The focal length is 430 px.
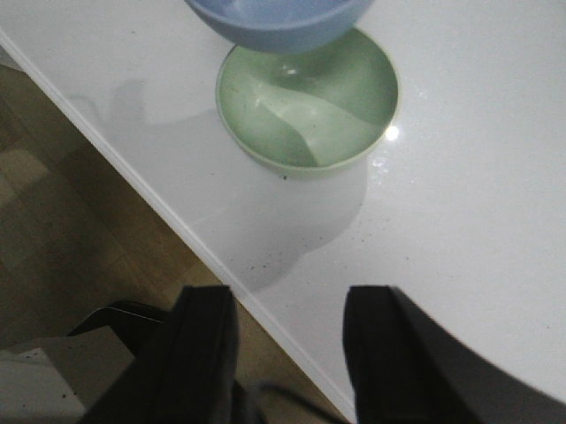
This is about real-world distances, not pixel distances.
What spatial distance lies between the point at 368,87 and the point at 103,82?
23.9 centimetres

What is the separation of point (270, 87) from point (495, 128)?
0.616ft

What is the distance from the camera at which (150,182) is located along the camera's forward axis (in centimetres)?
35.6

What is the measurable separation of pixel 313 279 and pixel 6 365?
534mm

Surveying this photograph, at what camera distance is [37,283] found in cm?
114.9

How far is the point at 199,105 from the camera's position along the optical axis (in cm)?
38.2

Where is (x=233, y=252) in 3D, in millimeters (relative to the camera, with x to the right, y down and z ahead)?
(-40, 38, 329)

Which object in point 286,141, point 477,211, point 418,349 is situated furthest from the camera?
point 286,141

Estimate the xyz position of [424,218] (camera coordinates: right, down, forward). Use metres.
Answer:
(0.105, 0.012, 0.330)

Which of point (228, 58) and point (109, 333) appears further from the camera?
point (109, 333)

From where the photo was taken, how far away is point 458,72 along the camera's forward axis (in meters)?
0.379

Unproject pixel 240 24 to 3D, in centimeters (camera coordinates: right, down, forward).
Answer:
(-2.3, -9.1, 22.2)

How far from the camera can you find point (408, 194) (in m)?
0.338

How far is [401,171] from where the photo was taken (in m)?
0.346

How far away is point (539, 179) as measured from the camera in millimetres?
337

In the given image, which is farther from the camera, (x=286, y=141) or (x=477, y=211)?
(x=286, y=141)

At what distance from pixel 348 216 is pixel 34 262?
3.668ft

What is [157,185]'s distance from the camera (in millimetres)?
354

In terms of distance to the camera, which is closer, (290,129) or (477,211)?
(477,211)

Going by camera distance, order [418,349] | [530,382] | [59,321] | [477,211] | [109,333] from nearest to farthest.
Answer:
[418,349] → [530,382] → [477,211] → [109,333] → [59,321]

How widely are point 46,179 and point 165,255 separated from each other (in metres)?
0.443

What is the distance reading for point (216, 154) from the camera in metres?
0.362
